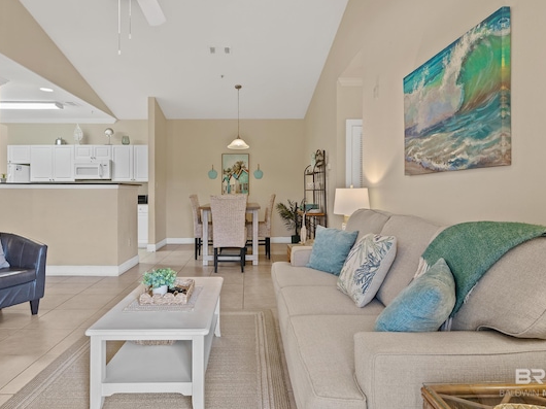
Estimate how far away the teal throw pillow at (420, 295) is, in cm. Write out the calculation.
Opposite edges: (376, 331), (446, 261)
Physical size ≈ 34.6 cm
Apparent size = √((446 − 376)² + (331 − 261)²) = 99 px
Focal length ≈ 330 px
Depth = focal length × physical size / apparent size = 330 × 34.6 / 99 = 115.3 cm
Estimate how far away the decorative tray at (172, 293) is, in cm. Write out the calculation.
Opposite edges: (139, 294), (192, 293)
Physical size ≈ 31.3 cm
Apparent size = √((192 − 139)² + (294 − 293)²) = 53 px
Depth = focal length × physical size / apparent size = 330 × 31.3 / 53 = 194.9 cm
